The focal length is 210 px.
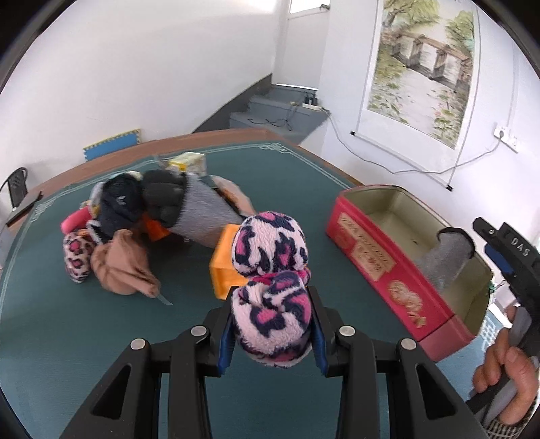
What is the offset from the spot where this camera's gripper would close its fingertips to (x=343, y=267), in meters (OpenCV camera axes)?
(0.087, 0.002, 0.112)

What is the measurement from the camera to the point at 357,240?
23.2 cm

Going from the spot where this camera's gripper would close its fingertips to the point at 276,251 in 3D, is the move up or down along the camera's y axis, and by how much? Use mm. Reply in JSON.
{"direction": "up", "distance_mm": 29}

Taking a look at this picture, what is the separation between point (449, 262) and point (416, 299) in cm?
6.0

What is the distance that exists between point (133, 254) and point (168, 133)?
6.464 feet

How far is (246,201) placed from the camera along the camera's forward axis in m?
0.29

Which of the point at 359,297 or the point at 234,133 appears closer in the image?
the point at 359,297

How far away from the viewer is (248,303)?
0.275 feet

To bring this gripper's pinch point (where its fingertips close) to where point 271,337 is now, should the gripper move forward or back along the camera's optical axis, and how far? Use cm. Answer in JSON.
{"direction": "back", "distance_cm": 5.6}

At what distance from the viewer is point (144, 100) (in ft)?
4.10

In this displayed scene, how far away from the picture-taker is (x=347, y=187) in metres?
0.41

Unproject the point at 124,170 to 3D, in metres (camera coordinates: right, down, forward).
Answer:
(-0.358, -0.161, 0.387)

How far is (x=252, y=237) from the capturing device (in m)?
0.10

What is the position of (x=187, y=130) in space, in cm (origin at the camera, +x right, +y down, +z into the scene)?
(-82.8, -104.0, 169.5)

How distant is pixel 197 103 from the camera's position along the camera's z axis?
61.69 inches

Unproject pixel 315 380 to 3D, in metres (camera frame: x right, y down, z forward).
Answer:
(0.036, 0.120, 0.143)

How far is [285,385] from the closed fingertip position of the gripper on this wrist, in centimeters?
8.7

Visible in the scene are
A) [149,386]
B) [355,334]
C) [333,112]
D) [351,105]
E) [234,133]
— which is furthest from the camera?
[333,112]

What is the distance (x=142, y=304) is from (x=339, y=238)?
0.24 m

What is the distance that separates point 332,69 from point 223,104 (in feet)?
3.61

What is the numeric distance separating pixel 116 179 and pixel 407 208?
421 millimetres

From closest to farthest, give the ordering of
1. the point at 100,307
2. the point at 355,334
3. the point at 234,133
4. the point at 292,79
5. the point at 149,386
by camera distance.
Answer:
the point at 149,386 < the point at 355,334 < the point at 100,307 < the point at 234,133 < the point at 292,79

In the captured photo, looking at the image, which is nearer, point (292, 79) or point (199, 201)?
point (199, 201)

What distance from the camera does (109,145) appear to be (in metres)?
1.27

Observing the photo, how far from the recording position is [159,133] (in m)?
1.55

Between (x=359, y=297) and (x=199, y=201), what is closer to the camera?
(x=199, y=201)

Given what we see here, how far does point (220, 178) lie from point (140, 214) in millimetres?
174
